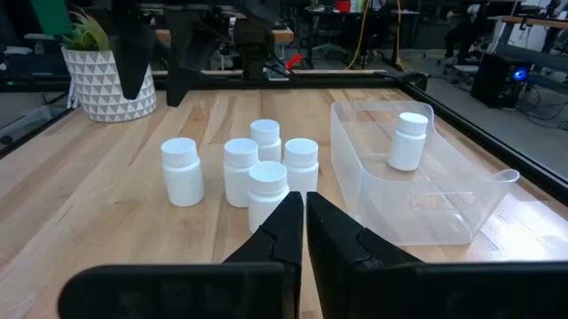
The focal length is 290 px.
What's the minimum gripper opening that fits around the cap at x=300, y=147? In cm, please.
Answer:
3.3
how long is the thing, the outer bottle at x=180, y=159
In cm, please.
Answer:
7.7
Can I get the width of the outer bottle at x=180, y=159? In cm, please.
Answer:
3.8
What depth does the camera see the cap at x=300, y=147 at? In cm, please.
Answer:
30.5
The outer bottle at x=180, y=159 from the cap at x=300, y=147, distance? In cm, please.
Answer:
12.5
